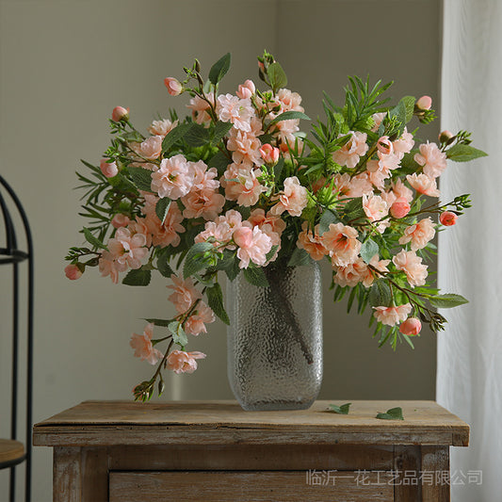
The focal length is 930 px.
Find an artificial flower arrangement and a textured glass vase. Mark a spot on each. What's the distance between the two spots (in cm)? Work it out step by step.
Artificial flower arrangement: at (271, 204), depth ≈ 138.6 cm
Textured glass vase: at (276, 339), depth ≈ 145.8 cm
Difference in the image plane ≈ 20.7 cm
Depth difference = 145.8 - 138.6 = 7.2 cm
Straight-line distance = √(difference in the image plane² + depth difference²) = √(20.7² + 7.2²) = 21.9 cm
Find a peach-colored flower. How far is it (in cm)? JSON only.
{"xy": [172, 177], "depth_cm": 132.5}
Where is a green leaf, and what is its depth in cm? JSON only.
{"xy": [446, 300], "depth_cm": 141.2}
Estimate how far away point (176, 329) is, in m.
1.380
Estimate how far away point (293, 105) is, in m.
1.454
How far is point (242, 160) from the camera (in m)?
1.376
